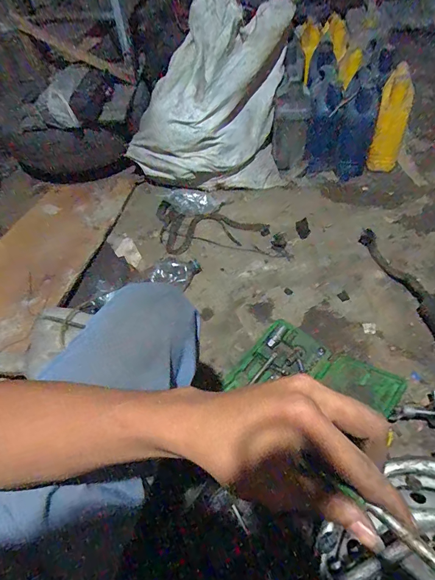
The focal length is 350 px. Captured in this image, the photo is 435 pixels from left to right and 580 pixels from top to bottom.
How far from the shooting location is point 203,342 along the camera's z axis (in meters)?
0.90

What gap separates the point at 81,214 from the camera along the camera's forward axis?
110.2cm

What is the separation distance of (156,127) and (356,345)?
2.676ft

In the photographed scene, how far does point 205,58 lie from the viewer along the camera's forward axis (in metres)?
1.02

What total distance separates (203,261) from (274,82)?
0.62 meters

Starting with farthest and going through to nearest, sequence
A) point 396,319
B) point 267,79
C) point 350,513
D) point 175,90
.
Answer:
point 267,79
point 175,90
point 396,319
point 350,513

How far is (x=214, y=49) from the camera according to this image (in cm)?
103.8

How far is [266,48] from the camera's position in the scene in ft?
3.54

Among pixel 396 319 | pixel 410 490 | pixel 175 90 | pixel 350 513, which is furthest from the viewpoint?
pixel 175 90

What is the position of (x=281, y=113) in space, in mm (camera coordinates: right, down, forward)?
(211, -579, 1158)

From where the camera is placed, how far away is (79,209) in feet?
3.60

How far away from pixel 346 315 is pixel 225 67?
31.50 inches

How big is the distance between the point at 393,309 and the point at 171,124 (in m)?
0.79

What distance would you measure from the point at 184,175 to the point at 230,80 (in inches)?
11.80

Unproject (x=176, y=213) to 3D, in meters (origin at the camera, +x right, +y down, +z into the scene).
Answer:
(-0.128, -0.242, 1.118)

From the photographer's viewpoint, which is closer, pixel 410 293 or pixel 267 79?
pixel 410 293

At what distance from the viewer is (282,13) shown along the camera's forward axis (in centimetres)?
105.8

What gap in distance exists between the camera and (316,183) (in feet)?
3.93

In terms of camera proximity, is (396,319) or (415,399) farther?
(396,319)

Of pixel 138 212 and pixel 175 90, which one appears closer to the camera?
pixel 175 90

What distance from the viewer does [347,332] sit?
855 millimetres

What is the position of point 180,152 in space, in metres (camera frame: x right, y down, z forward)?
(-0.114, -0.418, 1.073)

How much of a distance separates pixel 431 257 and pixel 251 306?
0.52m
